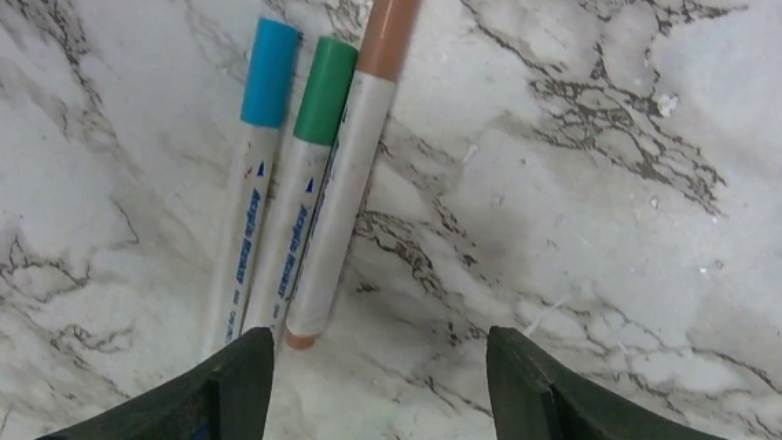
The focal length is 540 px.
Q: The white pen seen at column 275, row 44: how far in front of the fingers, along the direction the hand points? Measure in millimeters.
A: 70 mm
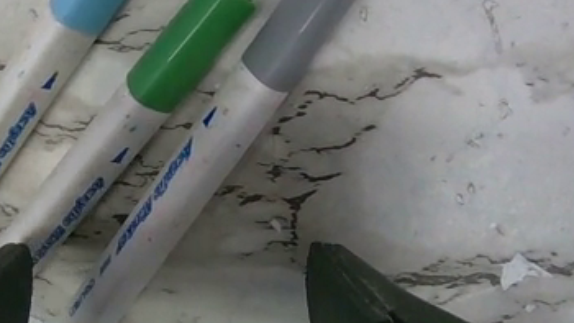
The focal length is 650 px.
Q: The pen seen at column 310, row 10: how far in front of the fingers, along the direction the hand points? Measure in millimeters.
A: 26 mm
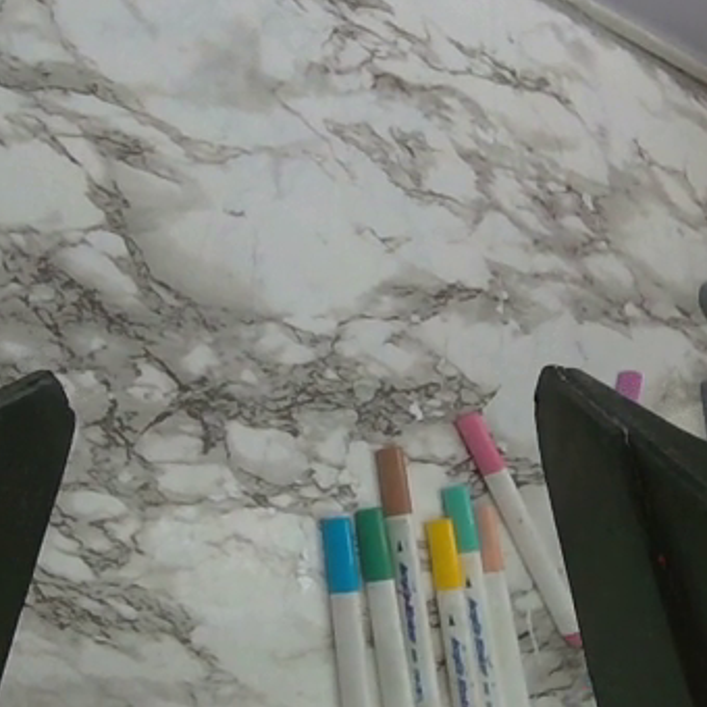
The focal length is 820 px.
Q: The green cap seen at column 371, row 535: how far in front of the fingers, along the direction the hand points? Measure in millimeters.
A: 61 mm
